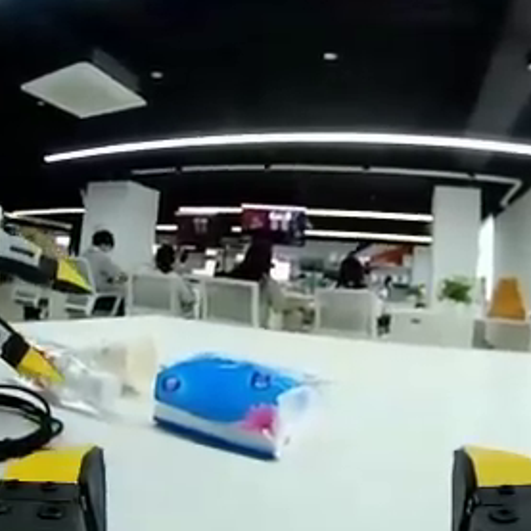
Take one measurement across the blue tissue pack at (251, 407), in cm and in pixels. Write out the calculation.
Actual size ≈ 15.1 cm
Opposite edges: (155, 383), (306, 421)
Size in pixels = √((306 - 155)² + (421 - 383)²) = 156 px
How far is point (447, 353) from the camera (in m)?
1.011
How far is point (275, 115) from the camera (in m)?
4.556
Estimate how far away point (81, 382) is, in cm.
38.3
